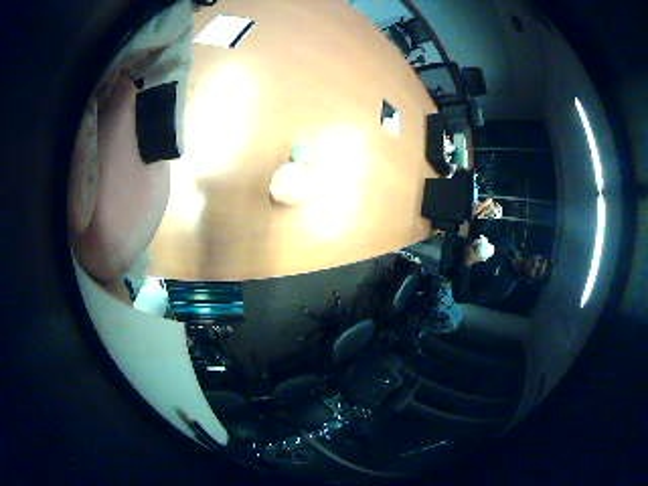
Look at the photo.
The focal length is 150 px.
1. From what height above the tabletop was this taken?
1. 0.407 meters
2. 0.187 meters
1.
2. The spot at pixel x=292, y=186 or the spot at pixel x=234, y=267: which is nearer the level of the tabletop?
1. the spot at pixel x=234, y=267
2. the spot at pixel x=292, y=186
1.
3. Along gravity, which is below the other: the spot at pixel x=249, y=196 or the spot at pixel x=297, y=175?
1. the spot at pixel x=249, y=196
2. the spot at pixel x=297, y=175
1.
